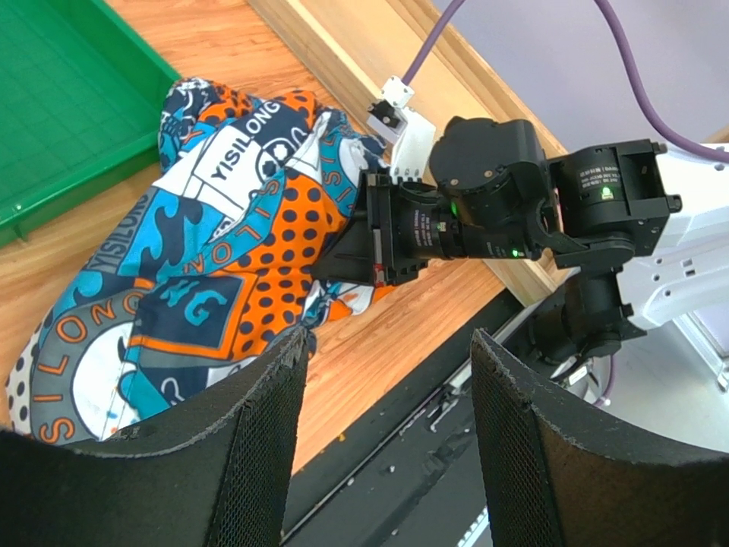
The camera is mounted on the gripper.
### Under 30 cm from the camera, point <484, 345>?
yes

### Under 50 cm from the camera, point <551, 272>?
no

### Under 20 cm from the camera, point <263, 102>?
no

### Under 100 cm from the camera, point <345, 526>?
yes

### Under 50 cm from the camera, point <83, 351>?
yes

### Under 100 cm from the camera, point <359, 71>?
yes

